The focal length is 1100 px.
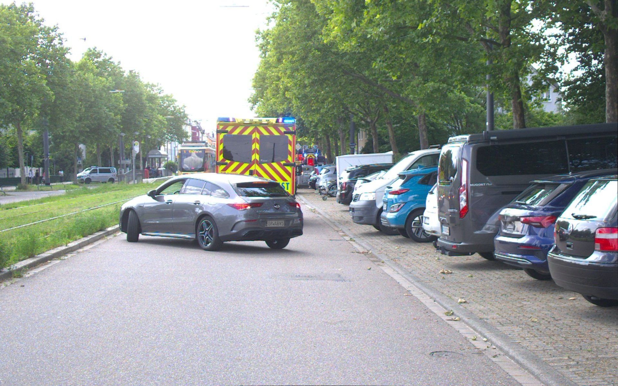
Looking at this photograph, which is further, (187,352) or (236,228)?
(236,228)

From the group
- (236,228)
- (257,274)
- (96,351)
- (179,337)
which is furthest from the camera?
(236,228)

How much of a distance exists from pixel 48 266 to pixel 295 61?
53542 millimetres

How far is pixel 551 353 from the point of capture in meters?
9.09

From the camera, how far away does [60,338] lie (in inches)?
390

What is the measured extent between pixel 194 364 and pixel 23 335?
225cm

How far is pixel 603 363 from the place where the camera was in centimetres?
866

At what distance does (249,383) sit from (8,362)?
2.04m

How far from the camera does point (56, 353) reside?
9.10m

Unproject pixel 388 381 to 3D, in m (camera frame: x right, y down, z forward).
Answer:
(0.61, 1.42, 8.19)

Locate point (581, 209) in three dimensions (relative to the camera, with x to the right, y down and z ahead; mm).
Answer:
(2838, 207, 11413)

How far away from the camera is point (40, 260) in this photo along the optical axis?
16885 mm

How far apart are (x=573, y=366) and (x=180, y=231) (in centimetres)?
1376

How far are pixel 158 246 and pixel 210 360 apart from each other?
12426 mm

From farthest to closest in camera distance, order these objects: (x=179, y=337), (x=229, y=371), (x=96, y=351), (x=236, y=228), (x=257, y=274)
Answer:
(x=236, y=228), (x=257, y=274), (x=179, y=337), (x=96, y=351), (x=229, y=371)

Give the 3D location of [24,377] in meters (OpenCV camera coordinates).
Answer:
(-2.06, 1.36, 8.03)

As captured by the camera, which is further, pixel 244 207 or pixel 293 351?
pixel 244 207

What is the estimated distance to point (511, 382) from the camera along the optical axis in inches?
323

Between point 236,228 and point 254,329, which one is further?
point 236,228

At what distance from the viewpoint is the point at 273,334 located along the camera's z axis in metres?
10.4

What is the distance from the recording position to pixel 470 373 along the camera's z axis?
27.8ft

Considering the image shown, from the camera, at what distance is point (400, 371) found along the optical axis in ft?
27.9

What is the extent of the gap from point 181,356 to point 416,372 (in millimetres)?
1958
